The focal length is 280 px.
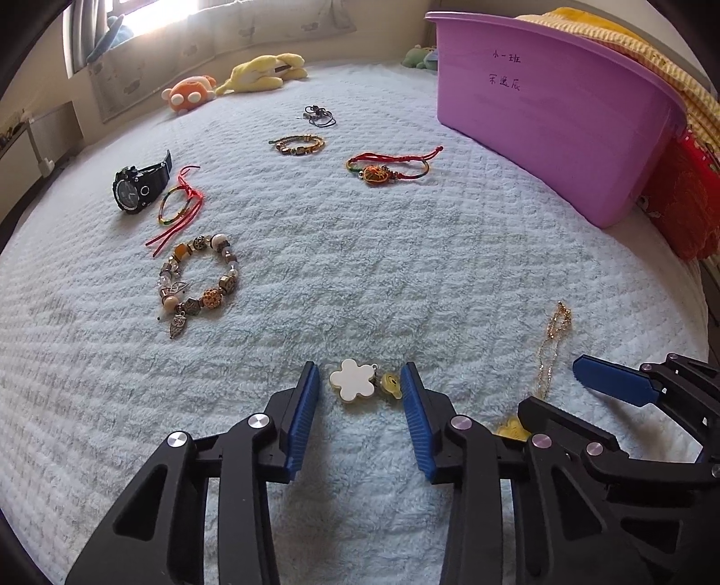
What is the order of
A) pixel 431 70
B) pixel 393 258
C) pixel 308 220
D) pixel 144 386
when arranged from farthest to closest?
pixel 431 70, pixel 308 220, pixel 393 258, pixel 144 386

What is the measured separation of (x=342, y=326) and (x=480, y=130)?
324 mm

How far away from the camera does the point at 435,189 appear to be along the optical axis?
0.678 feet

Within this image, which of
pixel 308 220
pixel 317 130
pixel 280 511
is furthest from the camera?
pixel 317 130

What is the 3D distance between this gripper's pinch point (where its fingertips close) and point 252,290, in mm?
73

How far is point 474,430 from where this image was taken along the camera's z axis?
73 mm

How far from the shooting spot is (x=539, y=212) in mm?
200

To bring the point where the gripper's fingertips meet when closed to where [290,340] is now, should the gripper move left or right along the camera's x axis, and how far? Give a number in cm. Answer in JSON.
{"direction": "left", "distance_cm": 3.3}

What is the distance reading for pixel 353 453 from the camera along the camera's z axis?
0.10m

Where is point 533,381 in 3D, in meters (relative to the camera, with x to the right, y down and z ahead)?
(0.088, 0.041, 0.116)

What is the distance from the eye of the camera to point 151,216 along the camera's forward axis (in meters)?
0.20

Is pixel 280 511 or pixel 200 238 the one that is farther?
pixel 200 238

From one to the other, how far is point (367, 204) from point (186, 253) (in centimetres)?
13.5

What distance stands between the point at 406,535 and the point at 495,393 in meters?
0.07

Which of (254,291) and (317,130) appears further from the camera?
(317,130)

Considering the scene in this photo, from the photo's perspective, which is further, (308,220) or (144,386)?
(308,220)

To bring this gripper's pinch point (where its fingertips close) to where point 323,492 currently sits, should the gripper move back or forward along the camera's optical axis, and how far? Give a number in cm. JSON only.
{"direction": "back", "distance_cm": 4.3}

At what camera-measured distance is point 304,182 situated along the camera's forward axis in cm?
20.9

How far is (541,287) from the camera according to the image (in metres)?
0.15

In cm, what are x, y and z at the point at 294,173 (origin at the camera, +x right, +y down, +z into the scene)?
(-5.8, -11.3, 22.0)

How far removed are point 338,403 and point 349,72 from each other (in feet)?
3.17

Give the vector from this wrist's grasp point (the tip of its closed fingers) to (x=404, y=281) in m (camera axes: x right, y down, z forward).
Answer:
(0.024, -0.045, 0.018)

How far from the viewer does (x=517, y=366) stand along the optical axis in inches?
4.77

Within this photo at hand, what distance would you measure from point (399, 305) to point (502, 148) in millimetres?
278

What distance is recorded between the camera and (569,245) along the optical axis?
0.579ft

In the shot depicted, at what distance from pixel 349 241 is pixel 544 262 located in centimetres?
13.9

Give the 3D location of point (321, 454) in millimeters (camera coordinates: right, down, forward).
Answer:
(-15, 61, 97)
